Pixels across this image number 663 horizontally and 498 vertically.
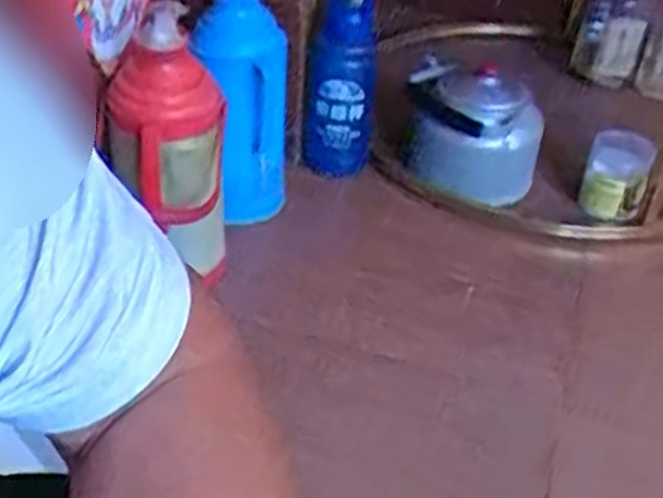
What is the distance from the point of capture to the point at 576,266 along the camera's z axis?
4.484 feet

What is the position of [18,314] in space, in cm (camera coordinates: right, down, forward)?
(-9.3, 1.9, 26.2)

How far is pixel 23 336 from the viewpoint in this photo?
10.39 inches

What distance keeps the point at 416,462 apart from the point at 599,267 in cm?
41.6

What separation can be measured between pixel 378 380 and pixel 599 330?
13.70 inches

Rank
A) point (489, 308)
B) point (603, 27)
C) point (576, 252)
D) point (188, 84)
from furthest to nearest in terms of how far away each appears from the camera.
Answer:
point (603, 27) > point (576, 252) > point (489, 308) > point (188, 84)

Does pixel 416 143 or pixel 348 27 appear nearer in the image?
pixel 348 27

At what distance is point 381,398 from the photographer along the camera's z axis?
4.089 feet

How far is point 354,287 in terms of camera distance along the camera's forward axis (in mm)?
1330

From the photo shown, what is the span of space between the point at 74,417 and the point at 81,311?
3.9 cm

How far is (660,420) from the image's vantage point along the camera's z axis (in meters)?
1.15

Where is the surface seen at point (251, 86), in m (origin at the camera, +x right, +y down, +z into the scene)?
(-0.109, -0.221, 1.197)

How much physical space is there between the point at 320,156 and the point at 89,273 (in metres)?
1.15

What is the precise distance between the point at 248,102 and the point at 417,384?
17.79 inches

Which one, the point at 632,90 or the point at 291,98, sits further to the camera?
the point at 632,90

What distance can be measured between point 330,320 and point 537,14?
0.68m

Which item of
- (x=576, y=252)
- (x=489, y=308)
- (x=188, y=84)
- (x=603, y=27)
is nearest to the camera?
(x=188, y=84)

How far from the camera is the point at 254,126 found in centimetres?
122.9

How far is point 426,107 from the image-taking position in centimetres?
136.5

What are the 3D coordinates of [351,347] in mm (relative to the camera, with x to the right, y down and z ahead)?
(29, 143, 1295)

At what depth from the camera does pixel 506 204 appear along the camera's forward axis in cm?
139.9

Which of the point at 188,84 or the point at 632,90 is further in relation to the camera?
the point at 632,90

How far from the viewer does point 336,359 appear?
1307 mm
